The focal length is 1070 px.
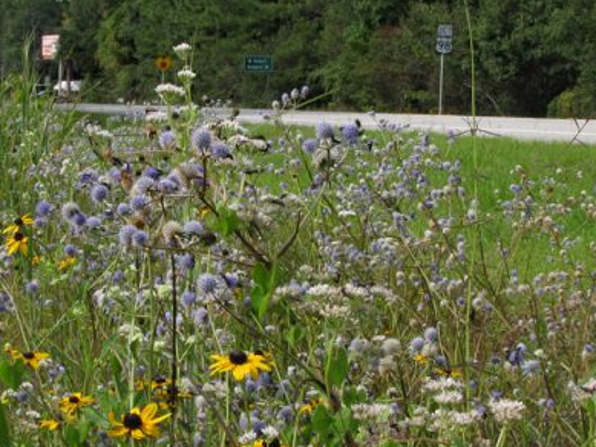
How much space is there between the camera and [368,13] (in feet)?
127

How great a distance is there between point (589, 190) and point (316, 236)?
185 inches

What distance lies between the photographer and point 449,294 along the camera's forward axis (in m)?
3.63

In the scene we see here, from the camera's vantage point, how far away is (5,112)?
24.4ft

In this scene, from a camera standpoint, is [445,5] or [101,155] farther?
[445,5]

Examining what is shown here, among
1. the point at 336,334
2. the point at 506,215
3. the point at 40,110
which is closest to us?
the point at 336,334

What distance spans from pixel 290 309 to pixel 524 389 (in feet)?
3.05

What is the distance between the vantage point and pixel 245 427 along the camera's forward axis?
2.30 m

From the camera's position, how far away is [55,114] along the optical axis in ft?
28.5

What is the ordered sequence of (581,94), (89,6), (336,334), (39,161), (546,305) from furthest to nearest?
(89,6)
(581,94)
(39,161)
(546,305)
(336,334)

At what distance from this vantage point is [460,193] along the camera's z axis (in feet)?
14.8

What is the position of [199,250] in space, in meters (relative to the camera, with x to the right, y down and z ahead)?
(-0.23, 0.06, 2.45)

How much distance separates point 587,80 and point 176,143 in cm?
3007

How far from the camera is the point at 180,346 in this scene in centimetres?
254

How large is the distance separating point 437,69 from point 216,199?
1235 inches

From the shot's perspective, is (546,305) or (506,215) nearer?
(546,305)

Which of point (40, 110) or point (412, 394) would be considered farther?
point (40, 110)

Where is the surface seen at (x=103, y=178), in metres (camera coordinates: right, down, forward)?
(-0.64, -0.15, 3.47)

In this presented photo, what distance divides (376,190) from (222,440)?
258 centimetres

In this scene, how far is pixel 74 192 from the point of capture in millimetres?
5137

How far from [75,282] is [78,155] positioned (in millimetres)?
2499

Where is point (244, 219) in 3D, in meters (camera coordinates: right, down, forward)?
(-0.13, -0.01, 2.51)

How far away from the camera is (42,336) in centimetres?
295
